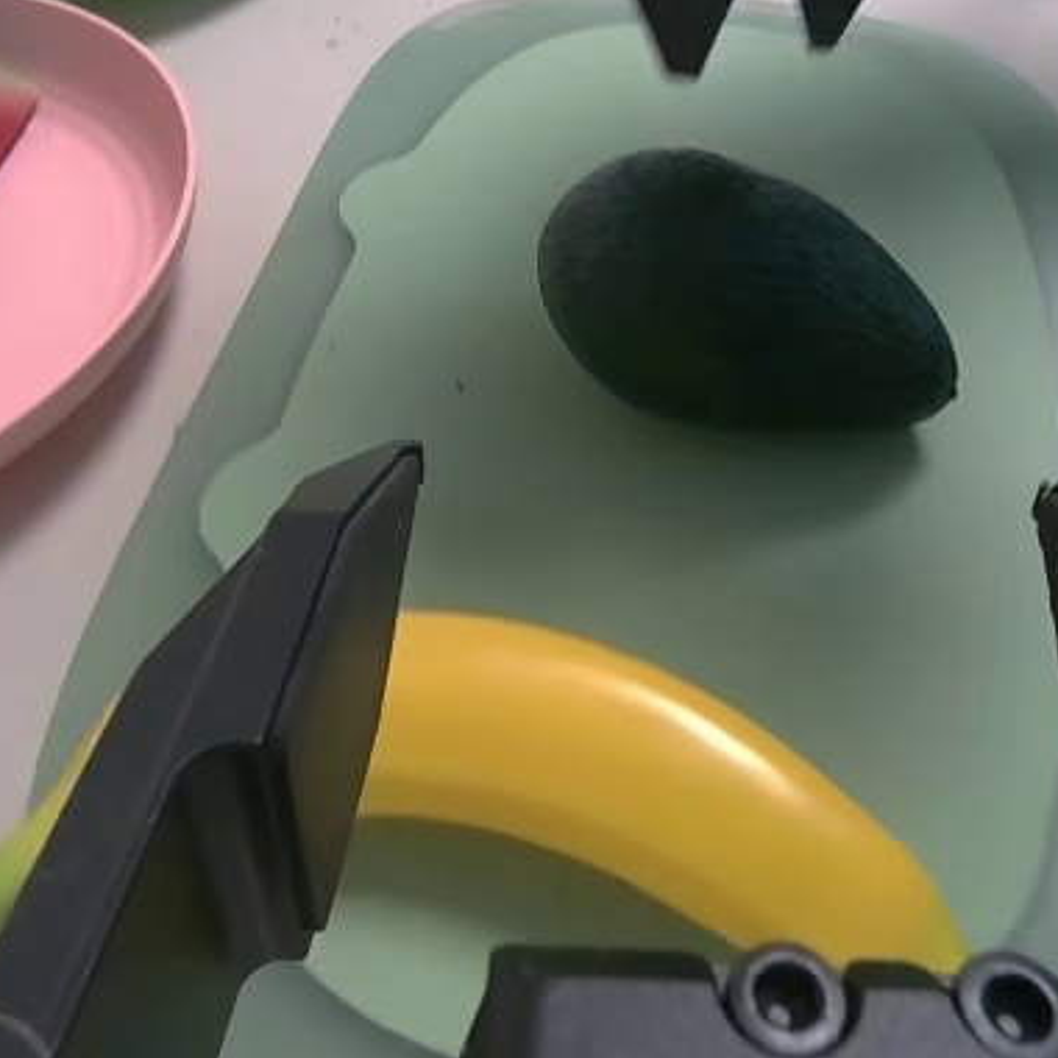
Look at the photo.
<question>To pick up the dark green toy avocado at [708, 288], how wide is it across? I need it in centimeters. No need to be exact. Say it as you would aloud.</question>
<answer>Six centimetres.</answer>
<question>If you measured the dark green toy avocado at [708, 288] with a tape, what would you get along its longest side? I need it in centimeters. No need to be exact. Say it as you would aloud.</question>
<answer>Nine centimetres.</answer>
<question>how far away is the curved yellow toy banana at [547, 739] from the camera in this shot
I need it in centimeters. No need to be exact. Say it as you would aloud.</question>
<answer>Eighteen centimetres.</answer>
